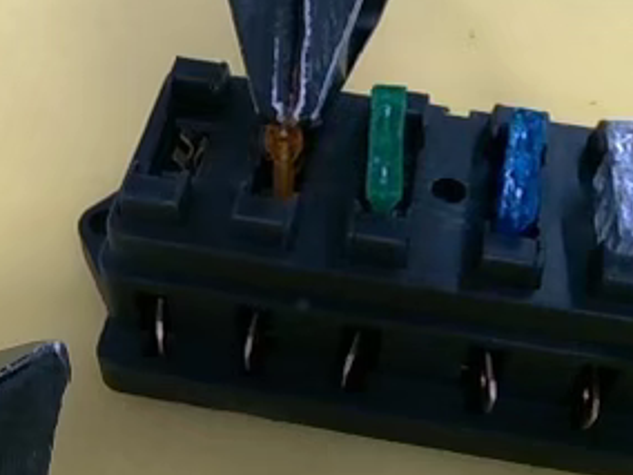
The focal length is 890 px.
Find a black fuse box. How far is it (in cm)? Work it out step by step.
Location: (424, 326)
Edges: (412, 443), (468, 115)
Size in the image = √((468 - 412)² + (443 - 115)²) = 333 px
True size ≈ 4.8 cm
Depth = focal length · true size / size in the image = 890 · 4.8 / 333 = 12.8 cm
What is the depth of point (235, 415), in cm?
13.3
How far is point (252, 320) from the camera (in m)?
0.12
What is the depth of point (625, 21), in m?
0.19
